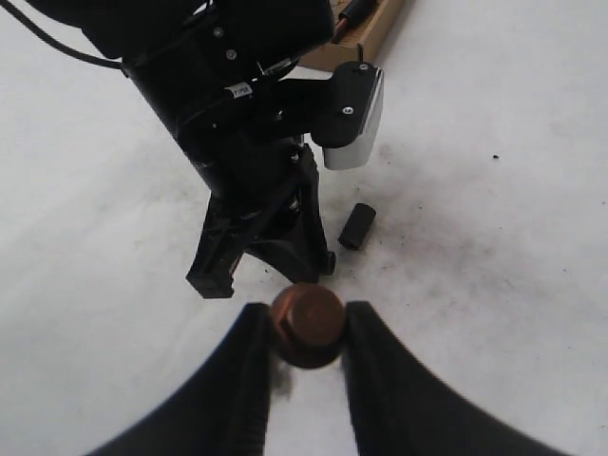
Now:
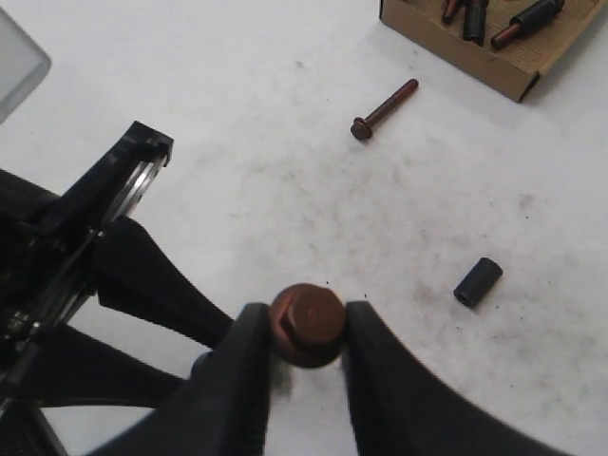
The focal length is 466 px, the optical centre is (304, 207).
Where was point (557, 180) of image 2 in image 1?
[407, 125]
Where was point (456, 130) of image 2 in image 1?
hidden
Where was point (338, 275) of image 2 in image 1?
hidden
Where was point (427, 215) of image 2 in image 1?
hidden
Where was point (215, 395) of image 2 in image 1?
on the gripper
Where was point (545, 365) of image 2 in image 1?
[433, 277]
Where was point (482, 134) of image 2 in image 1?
hidden
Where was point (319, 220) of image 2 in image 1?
hidden
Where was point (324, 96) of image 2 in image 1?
hidden
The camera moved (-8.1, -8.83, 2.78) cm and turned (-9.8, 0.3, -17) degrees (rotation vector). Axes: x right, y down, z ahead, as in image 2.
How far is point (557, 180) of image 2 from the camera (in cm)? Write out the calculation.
Same point in image 1: (407, 125)
Lens distortion: small
Without the rotation = (407, 125) rotated by (9.8, -0.3, 17) degrees = (441, 76)
Disparity in x = 441 − 557 = -116 px
Pixels from centre = 441 − 304 = 137 px
Depth = (focal length × move right − pixels from centre × move ahead) / disparity = (466 × (-8.1) − 137 × 2.78) / (-116) = (-3774.6 − 380.86) / (-116) = -4155.46 / (-116) = 35.8 cm
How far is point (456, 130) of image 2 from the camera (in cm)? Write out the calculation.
Same point in image 1: hidden, so can't triangulate
Depth by eye ≈ 38.7 cm
